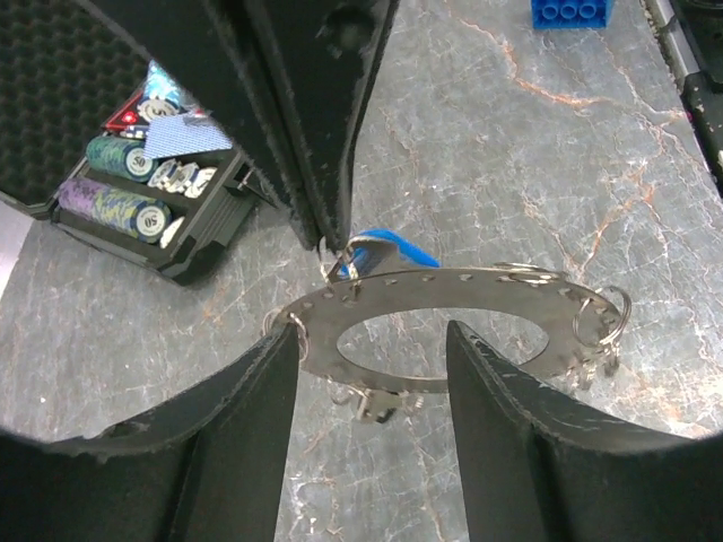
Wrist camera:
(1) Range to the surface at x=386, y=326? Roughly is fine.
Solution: ~36 cm
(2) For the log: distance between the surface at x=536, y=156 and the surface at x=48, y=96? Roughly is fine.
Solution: ~52 cm
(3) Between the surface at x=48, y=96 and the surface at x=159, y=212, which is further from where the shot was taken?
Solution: The surface at x=48, y=96
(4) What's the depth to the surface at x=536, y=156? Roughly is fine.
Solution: ~38 cm
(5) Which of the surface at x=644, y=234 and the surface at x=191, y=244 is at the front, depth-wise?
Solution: The surface at x=644, y=234
